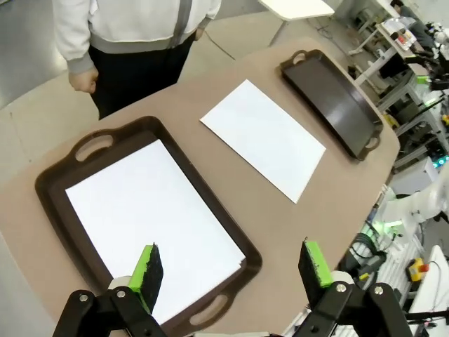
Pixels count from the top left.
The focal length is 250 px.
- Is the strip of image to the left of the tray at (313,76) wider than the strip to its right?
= yes
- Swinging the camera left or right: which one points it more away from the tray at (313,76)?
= left
